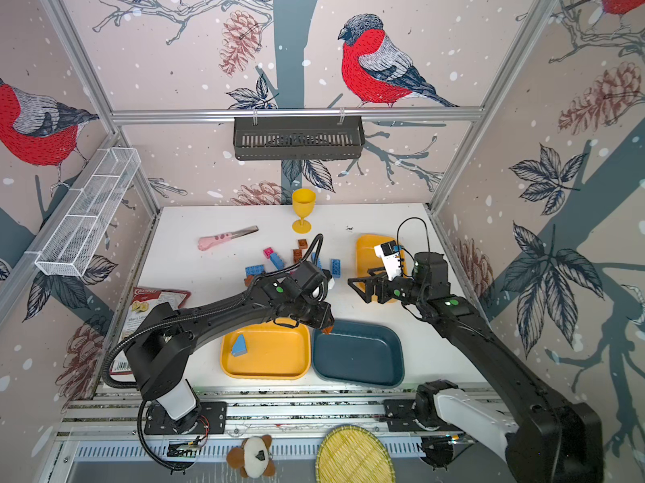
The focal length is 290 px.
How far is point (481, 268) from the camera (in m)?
0.991
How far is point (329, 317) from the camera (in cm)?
76.7
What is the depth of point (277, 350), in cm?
85.5
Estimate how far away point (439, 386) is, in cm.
66.2
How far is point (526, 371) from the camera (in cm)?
45.7
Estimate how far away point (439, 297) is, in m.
0.630
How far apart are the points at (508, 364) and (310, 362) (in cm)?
44.0
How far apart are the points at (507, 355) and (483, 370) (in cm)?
4.7
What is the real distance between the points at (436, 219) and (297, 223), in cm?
62.0
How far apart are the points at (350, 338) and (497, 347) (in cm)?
43.2
